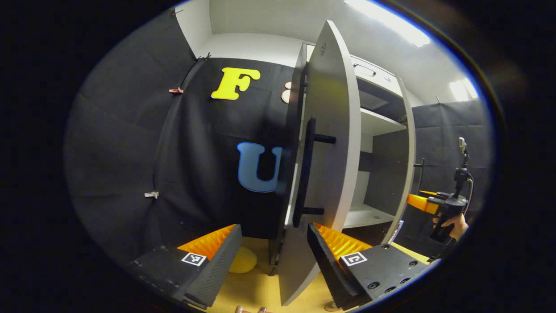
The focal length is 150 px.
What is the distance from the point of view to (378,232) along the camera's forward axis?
47.4 cm

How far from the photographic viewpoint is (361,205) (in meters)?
0.666

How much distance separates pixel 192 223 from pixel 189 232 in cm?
10.0

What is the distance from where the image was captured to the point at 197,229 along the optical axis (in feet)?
2.362

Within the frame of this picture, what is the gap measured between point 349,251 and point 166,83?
0.989m

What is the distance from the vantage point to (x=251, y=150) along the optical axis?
0.843 m

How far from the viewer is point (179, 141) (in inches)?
27.32

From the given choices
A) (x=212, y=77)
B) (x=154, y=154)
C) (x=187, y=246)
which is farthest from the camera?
(x=212, y=77)

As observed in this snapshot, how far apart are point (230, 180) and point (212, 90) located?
0.663 m

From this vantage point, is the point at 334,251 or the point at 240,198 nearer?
the point at 334,251

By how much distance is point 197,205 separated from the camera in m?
0.731

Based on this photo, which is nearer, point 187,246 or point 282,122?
point 187,246

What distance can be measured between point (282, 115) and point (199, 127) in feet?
1.731

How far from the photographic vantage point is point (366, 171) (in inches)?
27.44

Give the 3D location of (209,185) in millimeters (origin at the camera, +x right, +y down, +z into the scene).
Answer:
(-407, 192, 763)

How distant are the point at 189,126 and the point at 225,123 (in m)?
0.224

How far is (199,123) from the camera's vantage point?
736mm

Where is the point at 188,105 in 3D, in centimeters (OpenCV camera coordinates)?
(-54.5, -36.1, 70.2)

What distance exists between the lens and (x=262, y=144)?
0.861 meters

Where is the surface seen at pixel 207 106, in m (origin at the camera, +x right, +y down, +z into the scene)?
(-0.429, -0.356, 0.751)

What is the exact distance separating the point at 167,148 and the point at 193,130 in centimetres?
20.7

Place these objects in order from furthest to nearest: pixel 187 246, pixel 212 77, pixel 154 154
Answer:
1. pixel 212 77
2. pixel 154 154
3. pixel 187 246

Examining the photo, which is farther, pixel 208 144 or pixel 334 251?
pixel 208 144
